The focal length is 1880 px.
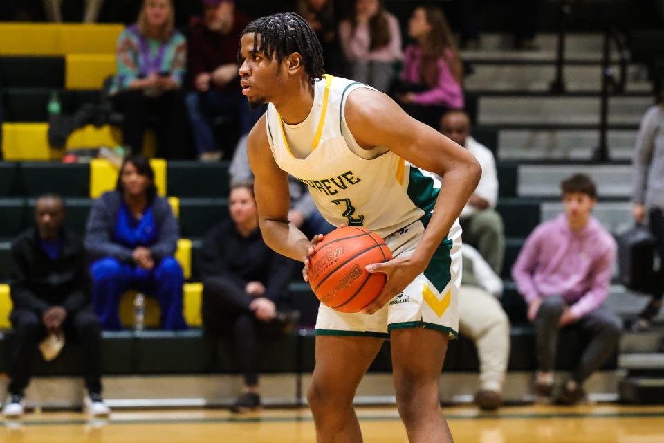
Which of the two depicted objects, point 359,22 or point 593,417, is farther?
point 359,22

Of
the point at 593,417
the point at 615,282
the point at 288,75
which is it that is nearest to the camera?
the point at 288,75

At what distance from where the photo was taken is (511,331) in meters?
11.1

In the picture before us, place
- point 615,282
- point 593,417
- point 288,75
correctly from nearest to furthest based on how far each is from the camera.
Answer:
point 288,75 < point 593,417 < point 615,282

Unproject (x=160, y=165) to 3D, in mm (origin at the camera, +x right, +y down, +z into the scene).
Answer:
(-1133, -373, 12427)

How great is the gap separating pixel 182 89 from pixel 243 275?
2677 millimetres

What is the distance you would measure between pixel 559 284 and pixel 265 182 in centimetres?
549

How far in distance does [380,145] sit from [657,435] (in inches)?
175

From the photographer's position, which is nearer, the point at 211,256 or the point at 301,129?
the point at 301,129

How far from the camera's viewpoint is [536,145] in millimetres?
14622

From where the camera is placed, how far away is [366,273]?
528 cm

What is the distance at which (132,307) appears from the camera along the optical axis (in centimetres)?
1116

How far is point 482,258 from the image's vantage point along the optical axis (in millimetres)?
11673

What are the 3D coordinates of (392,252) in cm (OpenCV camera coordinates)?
(19, 9, 579)

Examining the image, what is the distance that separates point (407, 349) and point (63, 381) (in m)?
5.21

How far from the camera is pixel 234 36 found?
1314 centimetres

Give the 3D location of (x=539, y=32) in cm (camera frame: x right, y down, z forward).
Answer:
(180, -163, 1624)

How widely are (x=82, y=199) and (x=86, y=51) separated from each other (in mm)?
2488

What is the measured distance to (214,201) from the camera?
1223 centimetres

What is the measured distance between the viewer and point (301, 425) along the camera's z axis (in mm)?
9869

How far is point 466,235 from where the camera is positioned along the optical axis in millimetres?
11762

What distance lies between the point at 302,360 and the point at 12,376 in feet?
5.54

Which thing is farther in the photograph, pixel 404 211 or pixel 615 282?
pixel 615 282
